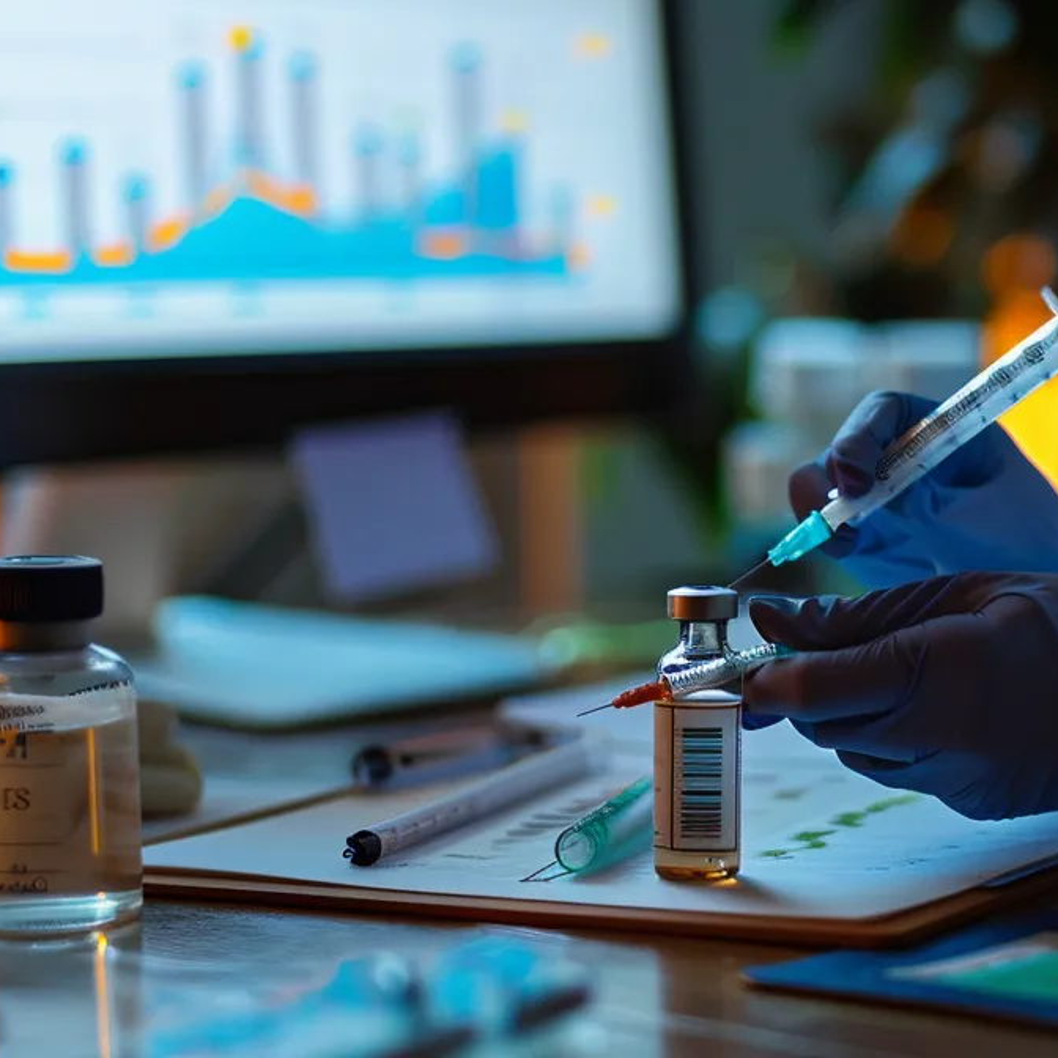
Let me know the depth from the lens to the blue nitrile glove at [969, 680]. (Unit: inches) Around 30.8 inches.
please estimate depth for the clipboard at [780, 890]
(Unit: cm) 77.1 centimetres, roughly.
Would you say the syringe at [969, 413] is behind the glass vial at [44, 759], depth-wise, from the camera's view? Yes
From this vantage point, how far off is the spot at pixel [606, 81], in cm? Maybe 125.0 centimetres.
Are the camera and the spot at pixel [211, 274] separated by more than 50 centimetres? Yes
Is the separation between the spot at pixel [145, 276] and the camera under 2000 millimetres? Yes
